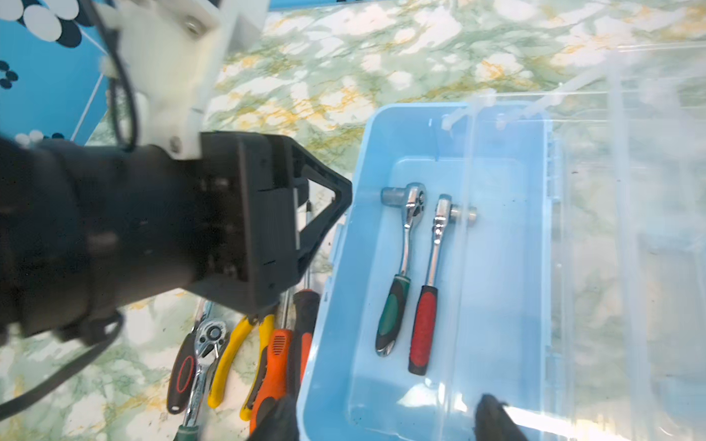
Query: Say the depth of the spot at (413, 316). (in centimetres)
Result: The camera is 29.7 centimetres from the spot at (413, 316).
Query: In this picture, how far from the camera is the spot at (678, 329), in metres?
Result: 0.228 metres or so.
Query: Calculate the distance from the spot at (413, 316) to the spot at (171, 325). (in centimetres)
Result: Best guess: 26.5 centimetres.
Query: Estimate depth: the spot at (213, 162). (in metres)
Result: Looks like 0.135 metres.
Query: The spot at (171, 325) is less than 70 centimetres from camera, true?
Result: Yes
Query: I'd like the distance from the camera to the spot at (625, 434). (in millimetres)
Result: 216 millimetres.
